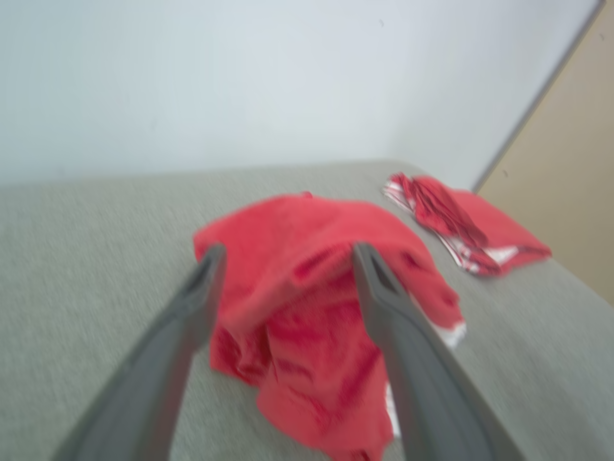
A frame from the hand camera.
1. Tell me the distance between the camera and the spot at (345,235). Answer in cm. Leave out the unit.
12.4
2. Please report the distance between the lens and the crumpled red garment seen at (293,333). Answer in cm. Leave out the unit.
14.8
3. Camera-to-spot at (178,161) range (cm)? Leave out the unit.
49.3
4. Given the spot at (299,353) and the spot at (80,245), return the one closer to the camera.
spot at (299,353)
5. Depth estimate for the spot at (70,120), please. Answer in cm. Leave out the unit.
37.1
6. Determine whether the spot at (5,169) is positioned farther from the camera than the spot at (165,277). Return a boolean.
True
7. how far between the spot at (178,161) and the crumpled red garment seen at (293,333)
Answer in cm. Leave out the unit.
43.2
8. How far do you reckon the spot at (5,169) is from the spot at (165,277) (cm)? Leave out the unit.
32.9
